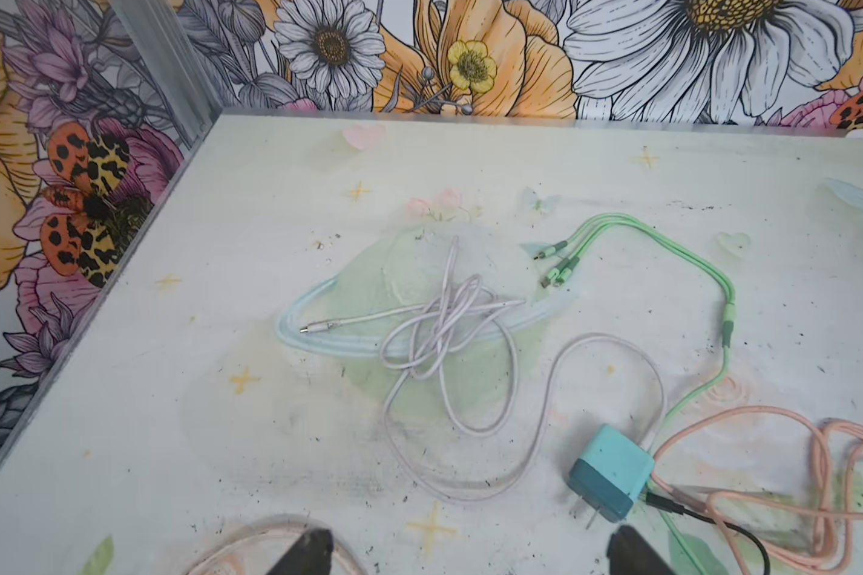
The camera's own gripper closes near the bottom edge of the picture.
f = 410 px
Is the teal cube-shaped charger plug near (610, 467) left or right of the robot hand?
Right
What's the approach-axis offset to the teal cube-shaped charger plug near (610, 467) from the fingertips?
13.6 centimeters
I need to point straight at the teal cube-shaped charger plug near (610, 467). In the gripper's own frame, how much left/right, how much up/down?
Right 9.4 centimeters, down 11.3 centimeters
